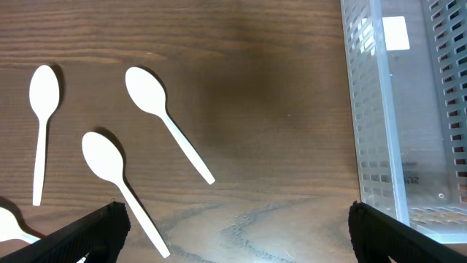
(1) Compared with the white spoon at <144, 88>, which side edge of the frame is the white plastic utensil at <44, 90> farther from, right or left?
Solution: Right
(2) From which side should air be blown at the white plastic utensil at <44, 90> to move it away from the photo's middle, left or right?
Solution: Right
